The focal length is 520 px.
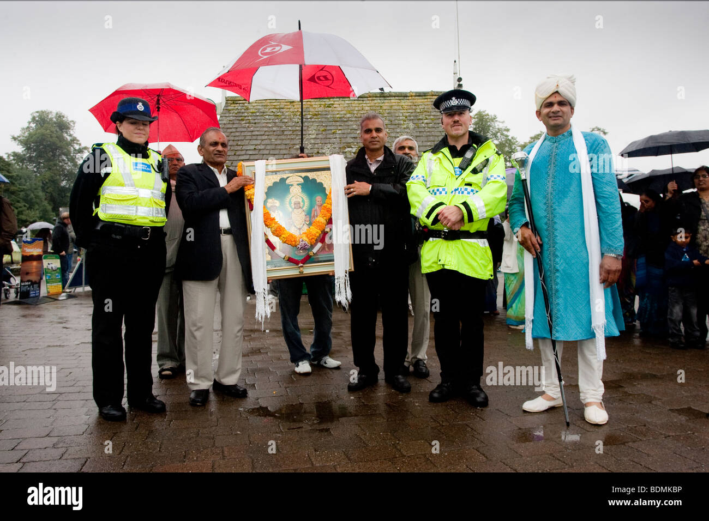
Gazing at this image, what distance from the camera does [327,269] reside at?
15.9ft

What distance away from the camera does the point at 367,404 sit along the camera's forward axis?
174 inches

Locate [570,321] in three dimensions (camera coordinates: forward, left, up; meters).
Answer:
(4.02, -1.67, -0.47)

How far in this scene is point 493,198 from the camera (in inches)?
163

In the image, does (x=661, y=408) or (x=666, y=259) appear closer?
(x=661, y=408)

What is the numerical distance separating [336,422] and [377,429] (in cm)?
35

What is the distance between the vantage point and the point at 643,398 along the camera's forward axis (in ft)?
14.6

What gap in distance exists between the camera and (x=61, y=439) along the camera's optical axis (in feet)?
12.2

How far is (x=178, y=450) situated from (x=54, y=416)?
1452 millimetres

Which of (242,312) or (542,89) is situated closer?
(542,89)

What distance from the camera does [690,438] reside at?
139 inches

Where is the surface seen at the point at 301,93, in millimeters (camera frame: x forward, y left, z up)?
(5453, 552, 1754)

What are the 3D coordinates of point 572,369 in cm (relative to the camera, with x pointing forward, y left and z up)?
(545, -229, -115)

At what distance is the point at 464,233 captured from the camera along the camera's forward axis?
4.29 meters

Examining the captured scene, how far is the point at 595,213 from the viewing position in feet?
13.1

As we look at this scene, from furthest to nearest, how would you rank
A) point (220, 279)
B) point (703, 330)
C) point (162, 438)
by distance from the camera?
1. point (703, 330)
2. point (220, 279)
3. point (162, 438)

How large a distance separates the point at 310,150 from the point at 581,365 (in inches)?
421

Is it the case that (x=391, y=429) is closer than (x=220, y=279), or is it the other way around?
(x=391, y=429)

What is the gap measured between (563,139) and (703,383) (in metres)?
2.81

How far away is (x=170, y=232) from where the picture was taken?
5.47 metres

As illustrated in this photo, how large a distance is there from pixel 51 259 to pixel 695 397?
1440 centimetres

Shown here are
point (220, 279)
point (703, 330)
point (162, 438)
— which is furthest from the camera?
point (703, 330)

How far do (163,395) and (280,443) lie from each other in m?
1.78
